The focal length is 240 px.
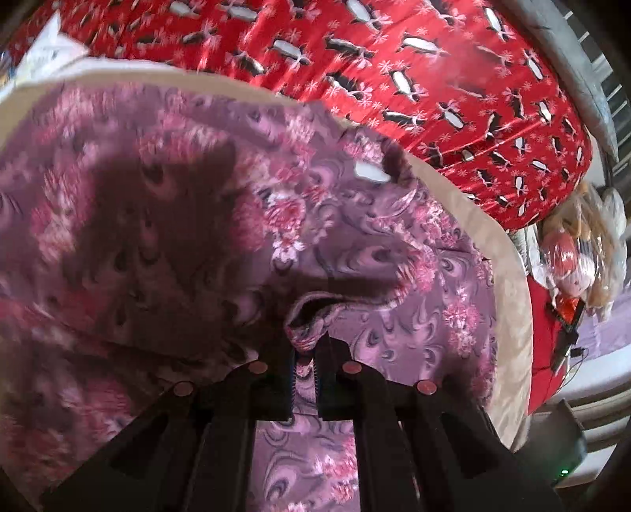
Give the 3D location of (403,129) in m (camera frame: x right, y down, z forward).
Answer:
(0.139, -0.179, 0.284)

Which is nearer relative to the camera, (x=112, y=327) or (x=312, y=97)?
(x=112, y=327)

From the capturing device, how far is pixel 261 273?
12.7 cm

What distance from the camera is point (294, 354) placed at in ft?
0.310

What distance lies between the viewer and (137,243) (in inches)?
4.05

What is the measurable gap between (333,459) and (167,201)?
0.173 metres

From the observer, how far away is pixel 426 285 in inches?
6.80

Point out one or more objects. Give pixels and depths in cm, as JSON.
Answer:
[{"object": "beige board", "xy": [509, 259], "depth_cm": 28.7}, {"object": "purple floral garment", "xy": [197, 220], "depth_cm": 12.0}]

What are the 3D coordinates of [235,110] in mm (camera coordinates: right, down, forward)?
(-51, -109, 150)

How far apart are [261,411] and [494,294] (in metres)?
0.302

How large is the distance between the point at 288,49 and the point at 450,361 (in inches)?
14.60

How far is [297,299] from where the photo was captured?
0.126m

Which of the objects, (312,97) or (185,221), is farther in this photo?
(312,97)

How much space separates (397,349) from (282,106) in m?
0.199

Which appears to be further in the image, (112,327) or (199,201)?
(199,201)

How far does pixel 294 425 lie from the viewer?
101 mm

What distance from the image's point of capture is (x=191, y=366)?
0.097 m

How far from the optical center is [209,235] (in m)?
0.121
